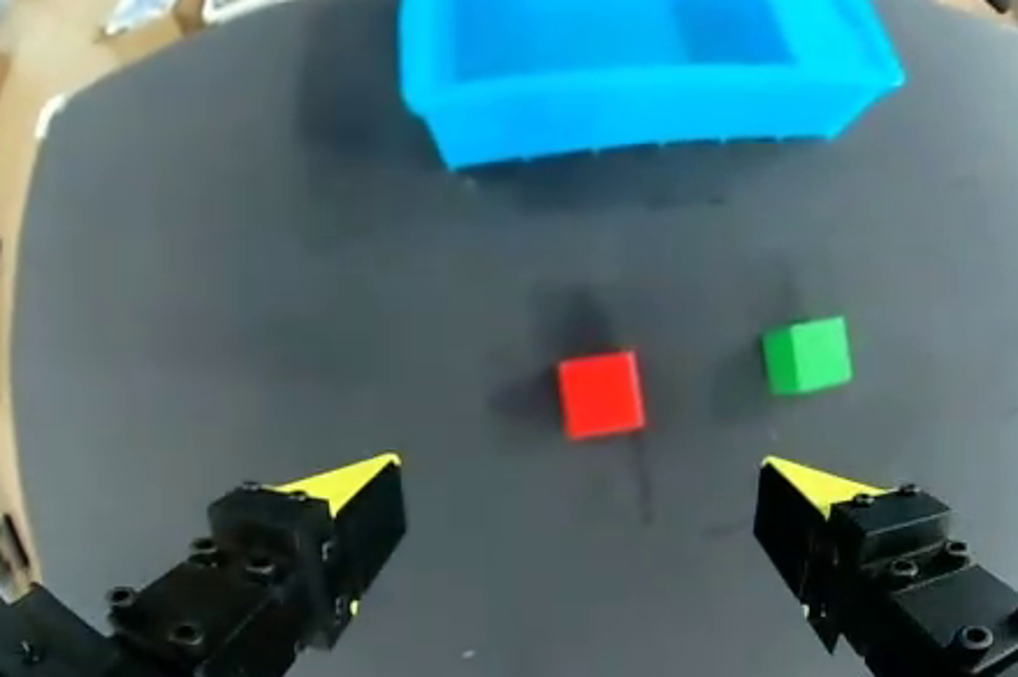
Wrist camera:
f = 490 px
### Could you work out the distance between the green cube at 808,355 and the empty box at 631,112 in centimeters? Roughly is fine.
As the crow flies, the green cube at 808,355 to the empty box at 631,112 is 13 cm.

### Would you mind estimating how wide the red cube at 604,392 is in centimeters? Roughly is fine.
The red cube at 604,392 has a width of 3 cm.

